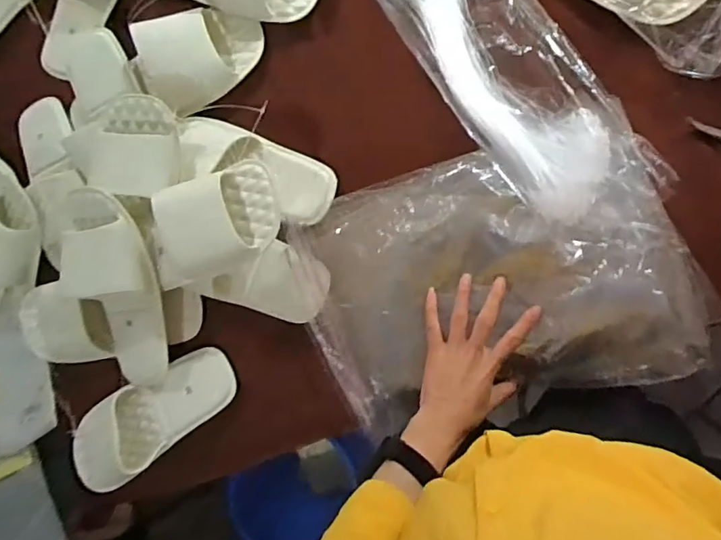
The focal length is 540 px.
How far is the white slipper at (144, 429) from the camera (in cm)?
63.2
